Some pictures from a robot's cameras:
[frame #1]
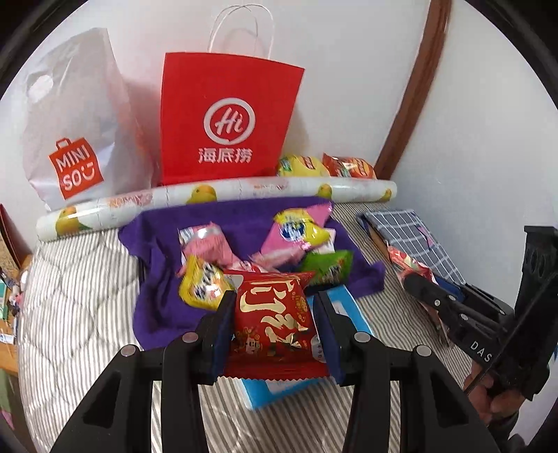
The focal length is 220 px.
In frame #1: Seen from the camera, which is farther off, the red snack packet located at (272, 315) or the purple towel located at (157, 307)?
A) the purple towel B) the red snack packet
A

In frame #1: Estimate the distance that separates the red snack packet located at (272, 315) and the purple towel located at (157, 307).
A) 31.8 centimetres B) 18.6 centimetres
B

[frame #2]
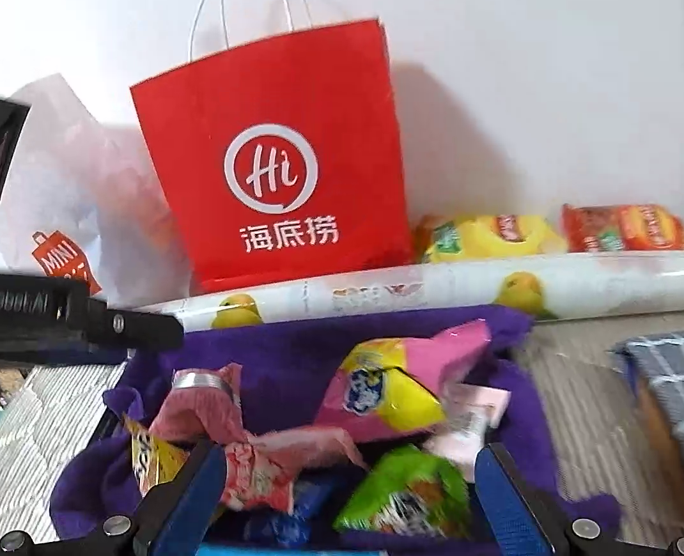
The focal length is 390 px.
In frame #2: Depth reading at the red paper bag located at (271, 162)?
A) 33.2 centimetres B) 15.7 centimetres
A

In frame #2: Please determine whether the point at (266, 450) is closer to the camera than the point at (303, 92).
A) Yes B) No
A

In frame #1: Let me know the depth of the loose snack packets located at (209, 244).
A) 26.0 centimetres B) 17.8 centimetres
A

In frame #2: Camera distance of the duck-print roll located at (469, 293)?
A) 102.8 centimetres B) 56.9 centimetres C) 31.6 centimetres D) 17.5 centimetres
C

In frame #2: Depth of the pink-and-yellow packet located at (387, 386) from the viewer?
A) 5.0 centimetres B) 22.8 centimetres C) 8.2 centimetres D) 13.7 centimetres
B

